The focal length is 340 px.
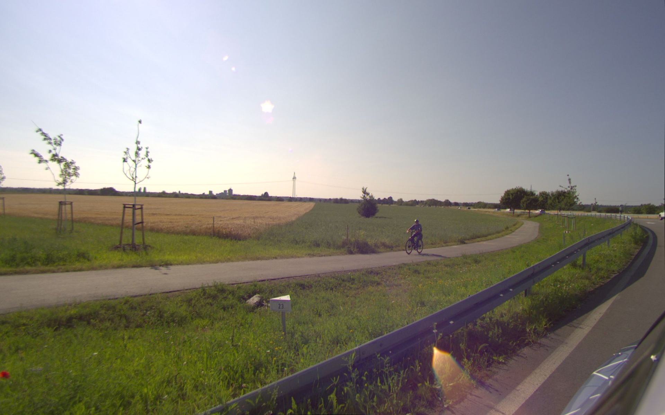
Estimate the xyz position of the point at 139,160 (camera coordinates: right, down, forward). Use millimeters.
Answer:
(-7895, -1732, 14358)

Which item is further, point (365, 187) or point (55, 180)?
point (365, 187)

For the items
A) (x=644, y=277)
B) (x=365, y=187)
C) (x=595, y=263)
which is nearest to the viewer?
(x=644, y=277)

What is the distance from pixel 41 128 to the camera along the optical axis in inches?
770

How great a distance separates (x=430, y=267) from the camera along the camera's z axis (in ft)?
41.0

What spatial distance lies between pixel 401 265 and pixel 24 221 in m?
29.0

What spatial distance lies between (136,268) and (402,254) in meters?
11.2

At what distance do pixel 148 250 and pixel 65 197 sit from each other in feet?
36.8

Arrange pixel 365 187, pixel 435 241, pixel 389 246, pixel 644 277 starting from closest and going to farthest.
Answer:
pixel 644 277 < pixel 389 246 < pixel 435 241 < pixel 365 187

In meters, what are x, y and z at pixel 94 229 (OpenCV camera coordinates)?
(-14.29, 1.54, 21.01)

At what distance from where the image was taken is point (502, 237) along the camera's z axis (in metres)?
33.6

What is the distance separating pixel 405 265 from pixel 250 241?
8.87 metres

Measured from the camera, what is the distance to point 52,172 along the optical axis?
65.7ft

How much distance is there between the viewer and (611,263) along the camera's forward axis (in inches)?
338

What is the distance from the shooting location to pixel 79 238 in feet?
54.9

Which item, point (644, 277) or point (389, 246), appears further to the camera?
point (389, 246)

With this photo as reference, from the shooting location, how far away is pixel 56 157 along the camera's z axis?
19.5 m

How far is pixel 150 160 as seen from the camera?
14037mm

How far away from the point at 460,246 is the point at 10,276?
21914 millimetres

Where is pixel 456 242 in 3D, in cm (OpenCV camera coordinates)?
(948, 276, 2536)

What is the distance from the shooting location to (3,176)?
29566mm

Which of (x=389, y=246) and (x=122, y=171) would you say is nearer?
(x=122, y=171)

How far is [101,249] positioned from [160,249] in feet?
6.66
